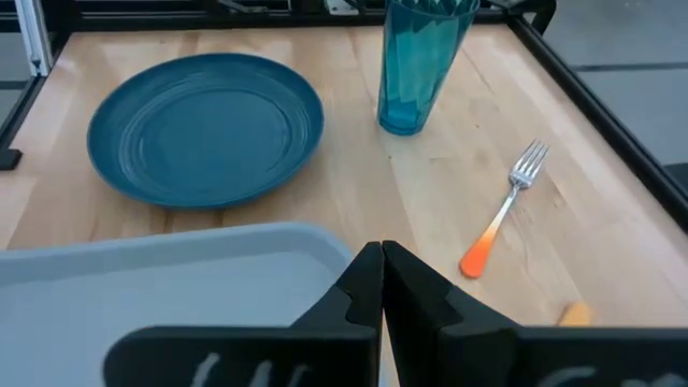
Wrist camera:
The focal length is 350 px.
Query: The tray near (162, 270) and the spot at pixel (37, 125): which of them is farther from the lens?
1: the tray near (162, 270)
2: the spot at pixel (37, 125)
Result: 2: the spot at pixel (37, 125)
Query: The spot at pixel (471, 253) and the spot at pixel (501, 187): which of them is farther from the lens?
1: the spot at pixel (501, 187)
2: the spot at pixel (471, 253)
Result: 1: the spot at pixel (501, 187)
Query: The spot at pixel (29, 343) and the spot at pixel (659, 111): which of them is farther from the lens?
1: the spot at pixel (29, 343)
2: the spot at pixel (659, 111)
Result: 2: the spot at pixel (659, 111)
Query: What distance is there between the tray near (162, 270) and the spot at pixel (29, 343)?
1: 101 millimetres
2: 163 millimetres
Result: 1: 101 millimetres
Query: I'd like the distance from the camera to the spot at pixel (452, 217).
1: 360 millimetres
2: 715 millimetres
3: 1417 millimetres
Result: 1: 360 millimetres
